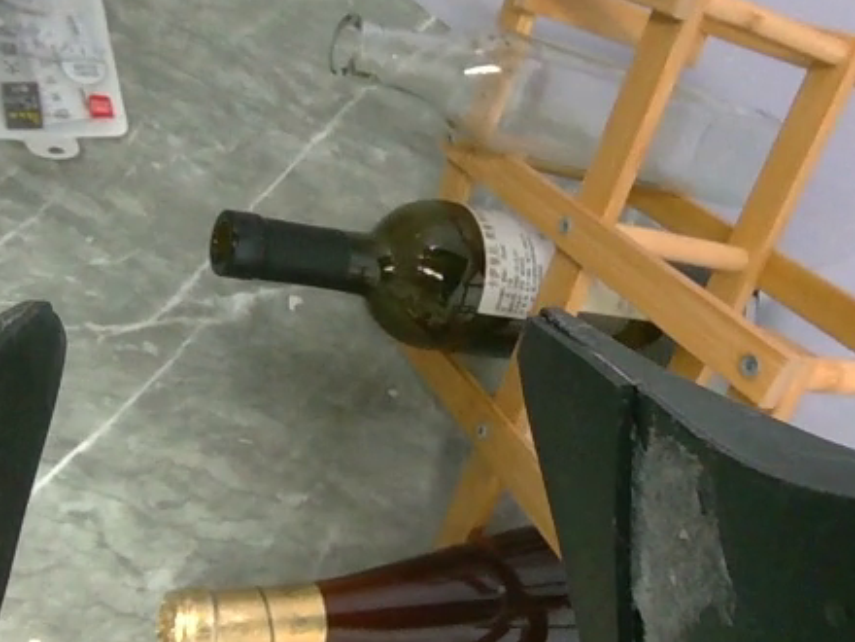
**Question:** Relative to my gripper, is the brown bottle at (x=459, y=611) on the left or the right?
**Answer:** right

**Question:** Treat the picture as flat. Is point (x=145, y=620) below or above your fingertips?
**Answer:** below

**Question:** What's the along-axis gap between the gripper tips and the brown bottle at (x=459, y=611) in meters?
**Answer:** 0.021

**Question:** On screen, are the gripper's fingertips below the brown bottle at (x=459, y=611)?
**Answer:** no

